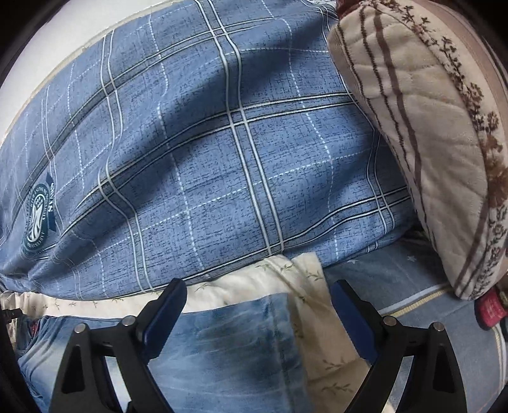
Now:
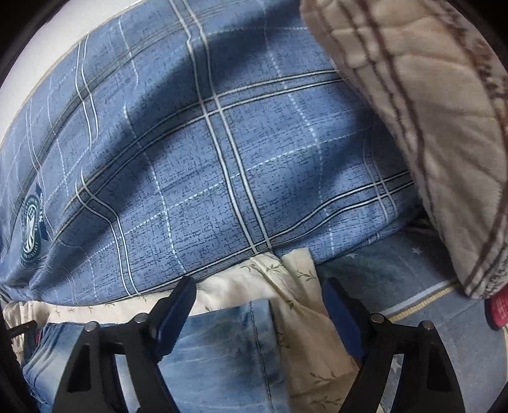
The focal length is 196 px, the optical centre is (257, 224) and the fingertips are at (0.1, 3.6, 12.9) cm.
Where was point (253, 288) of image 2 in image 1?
[269, 285]
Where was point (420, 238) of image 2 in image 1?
[414, 248]
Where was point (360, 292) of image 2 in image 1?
[363, 293]
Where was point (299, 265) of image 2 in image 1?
[308, 267]
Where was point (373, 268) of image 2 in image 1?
[373, 273]
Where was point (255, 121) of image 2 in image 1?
[276, 135]
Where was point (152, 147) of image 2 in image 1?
[179, 149]
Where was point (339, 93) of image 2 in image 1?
[350, 115]
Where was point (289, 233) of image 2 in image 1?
[301, 237]
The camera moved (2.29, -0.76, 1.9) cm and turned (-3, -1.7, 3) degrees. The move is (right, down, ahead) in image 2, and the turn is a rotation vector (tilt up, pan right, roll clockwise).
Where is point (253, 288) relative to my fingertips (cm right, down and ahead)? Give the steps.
In image 1: (269, 285)
Lens distortion: small
With the camera's turn undone = (269, 285) rotated by (3, 1.7, -3) degrees = (278, 273)
Parallax in x = 278 − 253 = 25 px
Pixels from centre = 278 − 257 = 21 px
Depth = (focal length × move right − pixels from centre × move ahead) / parallax = (196 × 2.29 − 21 × 1.9) / 25 = (448.84 − 39.9) / 25 = 408.94 / 25 = 16.4 cm
Right of the camera ≈ -0.3 cm
Down from the camera ≈ 5.7 cm
From the fingertips = (right, down, depth) − fingertips = (-0.3, 5.7, 16.4) − (0.1, 3.6, 12.9) = (-0.4, 2.1, 3.5) cm
Between the fingers? no
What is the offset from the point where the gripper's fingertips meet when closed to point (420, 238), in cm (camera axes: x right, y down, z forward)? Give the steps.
In image 1: (414, 248)
Lens distortion: too large to triangulate
Estimated depth ≈ 20.0 cm
Right of the camera ≈ 22.7 cm
Down from the camera ≈ 2.0 cm
From the fingertips = (right, down, depth) − fingertips = (22.7, 2.0, 20.0) − (0.1, 3.6, 12.9) = (22.6, -1.6, 7.1) cm
Between the fingers? no
